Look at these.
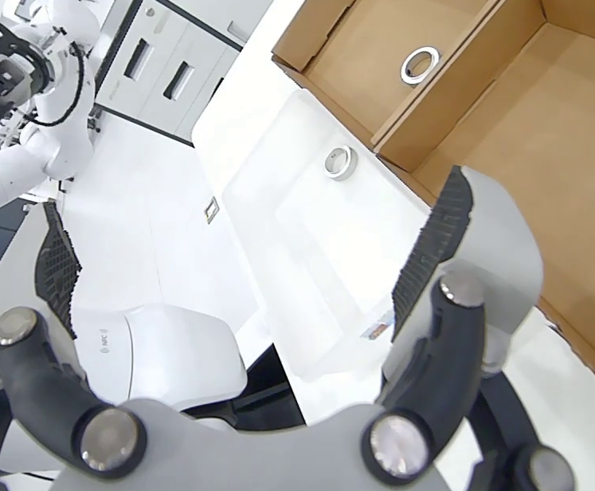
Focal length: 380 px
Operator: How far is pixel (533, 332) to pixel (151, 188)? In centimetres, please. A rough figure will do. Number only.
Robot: 303
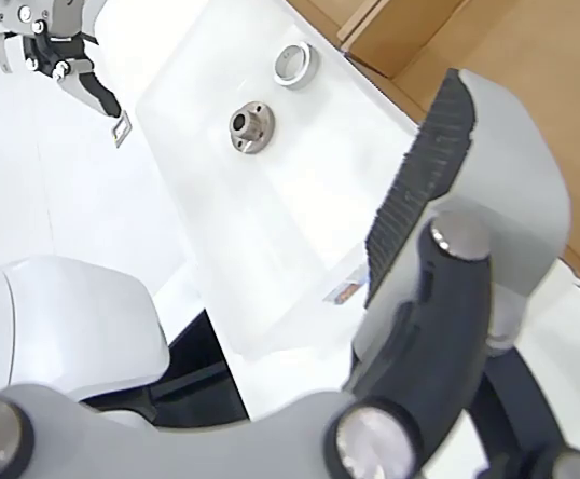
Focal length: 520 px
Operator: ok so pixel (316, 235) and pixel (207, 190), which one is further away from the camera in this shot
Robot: pixel (207, 190)
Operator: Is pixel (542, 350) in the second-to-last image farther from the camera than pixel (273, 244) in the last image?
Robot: No
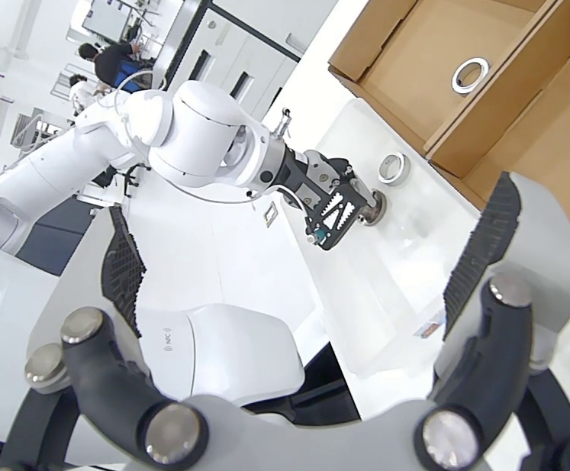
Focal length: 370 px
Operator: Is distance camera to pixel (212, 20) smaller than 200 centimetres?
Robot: Yes
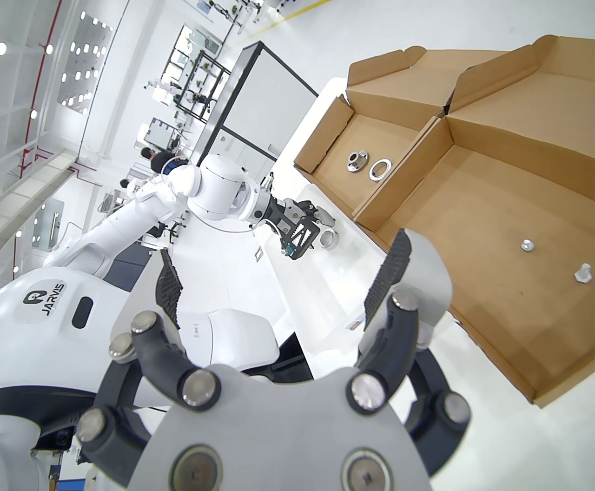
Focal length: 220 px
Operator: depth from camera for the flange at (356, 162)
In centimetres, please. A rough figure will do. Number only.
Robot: 52
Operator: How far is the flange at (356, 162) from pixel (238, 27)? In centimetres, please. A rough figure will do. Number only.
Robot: 626
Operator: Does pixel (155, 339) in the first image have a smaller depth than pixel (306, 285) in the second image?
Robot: No
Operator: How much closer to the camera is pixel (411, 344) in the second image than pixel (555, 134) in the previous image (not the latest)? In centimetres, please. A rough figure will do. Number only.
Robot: 26
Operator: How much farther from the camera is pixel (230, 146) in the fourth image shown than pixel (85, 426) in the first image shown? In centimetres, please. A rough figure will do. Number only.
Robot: 96
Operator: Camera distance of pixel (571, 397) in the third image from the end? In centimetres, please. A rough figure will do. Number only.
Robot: 35
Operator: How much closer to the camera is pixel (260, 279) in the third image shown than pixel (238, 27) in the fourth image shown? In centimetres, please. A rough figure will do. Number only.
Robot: 256
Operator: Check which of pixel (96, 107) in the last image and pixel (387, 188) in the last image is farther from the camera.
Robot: pixel (96, 107) in the last image
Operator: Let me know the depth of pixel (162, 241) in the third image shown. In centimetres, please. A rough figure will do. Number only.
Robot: 389
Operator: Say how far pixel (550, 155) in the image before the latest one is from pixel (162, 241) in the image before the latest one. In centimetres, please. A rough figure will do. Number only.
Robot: 388
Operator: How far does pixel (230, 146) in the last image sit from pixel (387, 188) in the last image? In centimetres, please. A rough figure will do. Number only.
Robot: 84
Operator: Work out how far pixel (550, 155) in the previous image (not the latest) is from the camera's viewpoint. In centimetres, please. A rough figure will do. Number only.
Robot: 34
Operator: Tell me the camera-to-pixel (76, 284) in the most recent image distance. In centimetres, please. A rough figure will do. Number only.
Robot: 42
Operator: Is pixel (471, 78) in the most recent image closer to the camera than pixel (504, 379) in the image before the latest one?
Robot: No
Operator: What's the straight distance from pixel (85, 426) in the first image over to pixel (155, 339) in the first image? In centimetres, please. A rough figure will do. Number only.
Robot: 55
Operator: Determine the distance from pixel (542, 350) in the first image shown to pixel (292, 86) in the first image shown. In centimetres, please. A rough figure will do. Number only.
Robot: 52
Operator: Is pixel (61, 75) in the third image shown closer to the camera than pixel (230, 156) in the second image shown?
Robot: No
